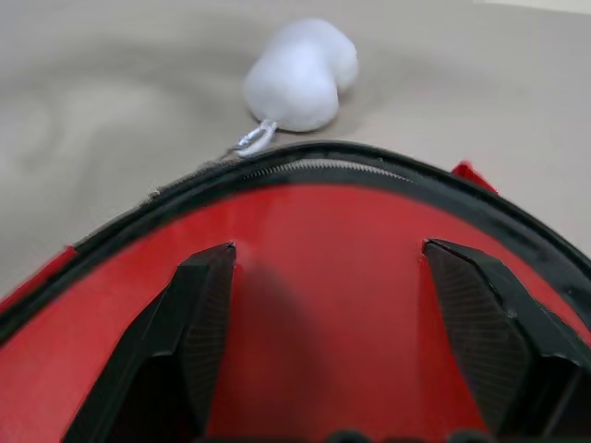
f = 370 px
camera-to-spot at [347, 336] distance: 9.4 cm.
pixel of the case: [323, 305]
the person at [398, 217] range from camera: Person not visible.
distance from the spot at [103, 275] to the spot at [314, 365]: 6.4 cm.
